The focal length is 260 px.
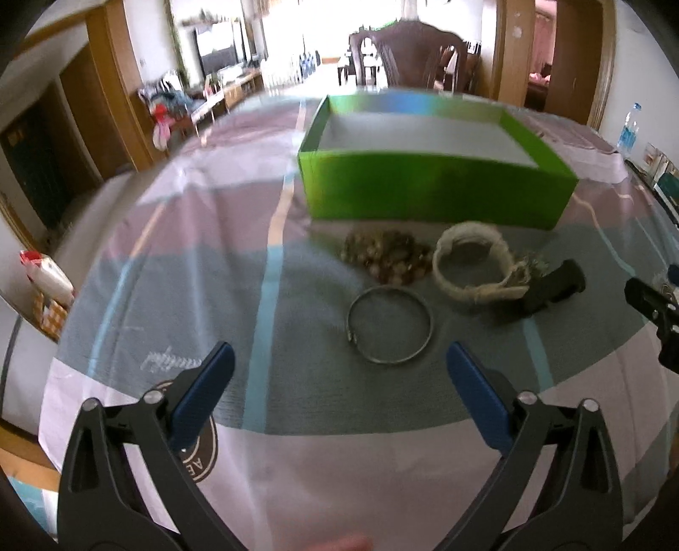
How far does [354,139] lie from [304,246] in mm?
216

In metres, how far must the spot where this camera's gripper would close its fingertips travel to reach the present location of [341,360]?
0.04

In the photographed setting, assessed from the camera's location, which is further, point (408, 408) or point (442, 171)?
point (442, 171)

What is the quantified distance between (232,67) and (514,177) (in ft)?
16.07

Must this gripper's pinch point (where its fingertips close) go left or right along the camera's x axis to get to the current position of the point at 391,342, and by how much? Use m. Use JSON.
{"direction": "right", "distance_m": 0.035}

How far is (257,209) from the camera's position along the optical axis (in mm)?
271

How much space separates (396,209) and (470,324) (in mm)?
119

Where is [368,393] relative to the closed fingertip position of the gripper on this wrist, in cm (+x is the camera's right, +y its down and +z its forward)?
(1.8, 4.3, 1.9)

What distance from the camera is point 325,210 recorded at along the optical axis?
0.24 metres

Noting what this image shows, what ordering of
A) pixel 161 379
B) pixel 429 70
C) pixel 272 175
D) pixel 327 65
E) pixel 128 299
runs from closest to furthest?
1. pixel 161 379
2. pixel 128 299
3. pixel 272 175
4. pixel 429 70
5. pixel 327 65

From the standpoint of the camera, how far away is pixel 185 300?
0.20 metres

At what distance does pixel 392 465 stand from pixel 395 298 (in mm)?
119

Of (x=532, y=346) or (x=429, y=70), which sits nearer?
(x=532, y=346)

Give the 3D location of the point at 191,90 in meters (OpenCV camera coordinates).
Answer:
(-1.875, -2.249, 2.311)

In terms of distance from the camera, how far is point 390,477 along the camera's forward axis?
114 millimetres

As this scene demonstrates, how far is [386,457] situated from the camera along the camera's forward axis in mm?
122

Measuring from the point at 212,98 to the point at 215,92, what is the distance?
29.5 centimetres

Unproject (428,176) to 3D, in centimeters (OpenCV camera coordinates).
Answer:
(7.3, -7.6, 19.8)

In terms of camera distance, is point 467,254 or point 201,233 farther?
point 201,233

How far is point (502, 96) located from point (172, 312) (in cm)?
248.9

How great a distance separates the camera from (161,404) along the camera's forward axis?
0.06 m

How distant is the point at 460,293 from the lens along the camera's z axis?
0.18 metres

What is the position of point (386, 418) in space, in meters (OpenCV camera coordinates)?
(0.028, 0.091, 0.139)

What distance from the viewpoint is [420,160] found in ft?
0.61

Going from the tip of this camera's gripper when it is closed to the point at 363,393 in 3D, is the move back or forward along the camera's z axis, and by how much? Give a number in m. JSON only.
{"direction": "forward", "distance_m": 0.020}

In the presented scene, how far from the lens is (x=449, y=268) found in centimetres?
20.4

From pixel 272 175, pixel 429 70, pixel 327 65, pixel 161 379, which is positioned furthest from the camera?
pixel 327 65
